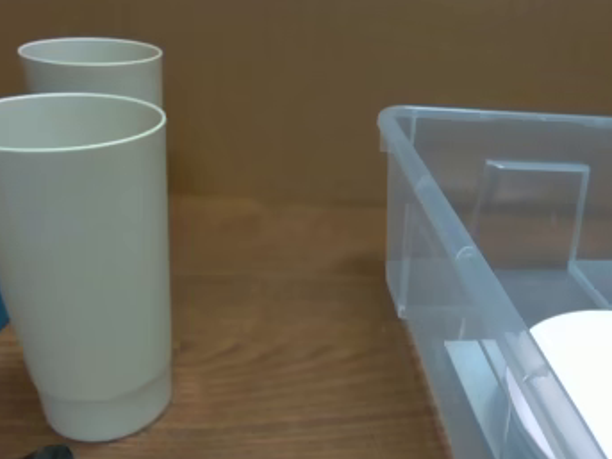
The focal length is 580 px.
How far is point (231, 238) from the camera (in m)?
0.53
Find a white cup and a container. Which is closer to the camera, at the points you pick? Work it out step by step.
White cup: pixel (57, 152), depth ≈ 22.3 cm
Container: pixel (562, 215), depth ≈ 49.5 cm
Comparison: 22.3 < 49.5
Closer: white cup
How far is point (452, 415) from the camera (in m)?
0.33
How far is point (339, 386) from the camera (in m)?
0.37
